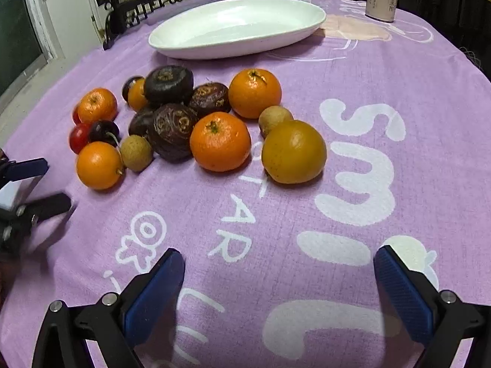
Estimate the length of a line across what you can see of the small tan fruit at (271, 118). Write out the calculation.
Real size ≈ 2.1 cm
Endpoints: (259, 126), (286, 109)
Apparent size = √((286 − 259)² + (126 − 109)²) = 32 px
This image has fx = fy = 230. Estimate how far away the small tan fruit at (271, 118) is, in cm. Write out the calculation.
Depth = focal length × real size ÷ apparent size = 230 × 2.1 ÷ 32 = 15.1 cm
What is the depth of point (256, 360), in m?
0.084
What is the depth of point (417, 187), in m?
0.133
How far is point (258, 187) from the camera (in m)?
0.139
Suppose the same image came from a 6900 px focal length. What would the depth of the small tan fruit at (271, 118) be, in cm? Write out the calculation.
Depth = focal length × real size ÷ apparent size = 6900 × 2.1 ÷ 32 = 452.8 cm
